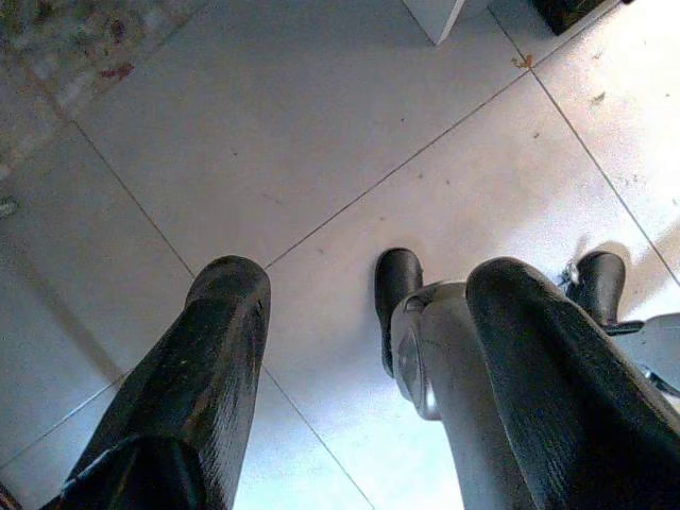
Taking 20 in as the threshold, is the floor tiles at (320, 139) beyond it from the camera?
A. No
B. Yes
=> B
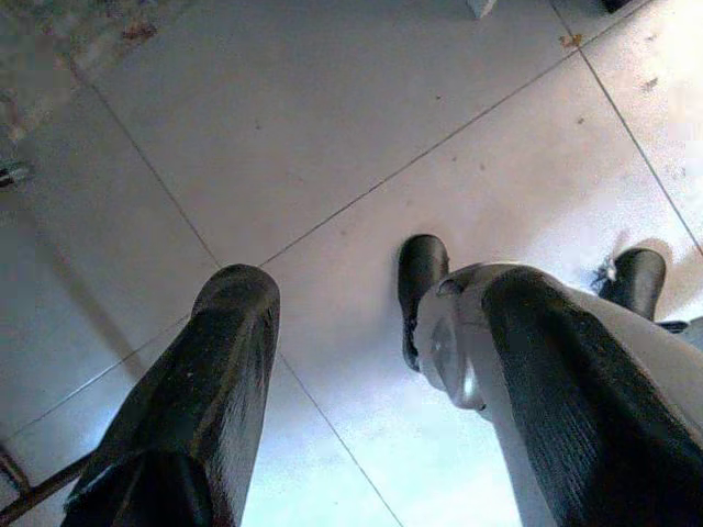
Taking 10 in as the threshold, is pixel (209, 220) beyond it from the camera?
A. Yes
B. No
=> A
